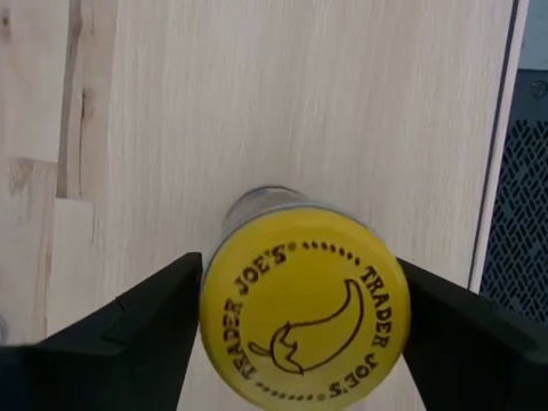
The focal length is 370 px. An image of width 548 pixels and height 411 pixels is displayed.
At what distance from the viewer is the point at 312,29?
0.612 feet

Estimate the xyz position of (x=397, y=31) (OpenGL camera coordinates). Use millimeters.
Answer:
(63, 89, -191)

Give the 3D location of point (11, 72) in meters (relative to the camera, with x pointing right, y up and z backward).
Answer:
(-0.225, 0.114, -0.307)

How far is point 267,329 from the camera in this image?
77 millimetres

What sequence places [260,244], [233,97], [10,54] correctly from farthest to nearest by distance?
[10,54] > [233,97] > [260,244]

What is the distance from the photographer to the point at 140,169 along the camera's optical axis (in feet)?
0.600

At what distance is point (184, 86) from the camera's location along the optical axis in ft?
0.597

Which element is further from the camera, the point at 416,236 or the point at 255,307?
the point at 416,236

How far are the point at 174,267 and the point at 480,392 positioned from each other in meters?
0.071

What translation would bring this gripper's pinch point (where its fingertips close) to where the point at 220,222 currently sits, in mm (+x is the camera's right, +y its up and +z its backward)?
(-34, 11, -79)

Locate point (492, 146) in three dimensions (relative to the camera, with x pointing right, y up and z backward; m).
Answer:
(0.117, 0.032, -0.203)

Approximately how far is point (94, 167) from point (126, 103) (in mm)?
166

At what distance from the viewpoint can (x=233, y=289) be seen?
0.076m

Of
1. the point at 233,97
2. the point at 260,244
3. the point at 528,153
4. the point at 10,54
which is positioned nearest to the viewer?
the point at 260,244

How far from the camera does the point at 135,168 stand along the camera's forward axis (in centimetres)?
18.2

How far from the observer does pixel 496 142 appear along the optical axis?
0.669 feet

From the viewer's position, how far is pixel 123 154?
0.181m

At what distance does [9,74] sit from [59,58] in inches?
1.77

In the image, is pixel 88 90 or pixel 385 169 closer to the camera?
pixel 385 169

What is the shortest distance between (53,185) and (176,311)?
29.7 centimetres

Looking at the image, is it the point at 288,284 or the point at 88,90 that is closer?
the point at 288,284

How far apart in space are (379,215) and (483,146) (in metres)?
0.067

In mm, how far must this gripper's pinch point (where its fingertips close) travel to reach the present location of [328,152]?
97

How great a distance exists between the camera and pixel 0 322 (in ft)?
1.057

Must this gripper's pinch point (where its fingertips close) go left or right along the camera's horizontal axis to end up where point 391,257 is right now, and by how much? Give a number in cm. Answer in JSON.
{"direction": "right", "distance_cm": 1.9}

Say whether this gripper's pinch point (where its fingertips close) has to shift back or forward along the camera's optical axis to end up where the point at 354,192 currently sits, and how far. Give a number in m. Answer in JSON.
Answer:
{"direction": "forward", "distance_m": 0.086}

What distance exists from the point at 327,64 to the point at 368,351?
0.150 metres
